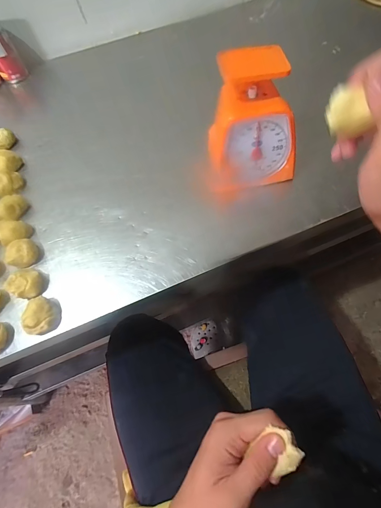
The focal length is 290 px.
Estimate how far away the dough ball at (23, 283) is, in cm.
38.5
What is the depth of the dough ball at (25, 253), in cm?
40.5
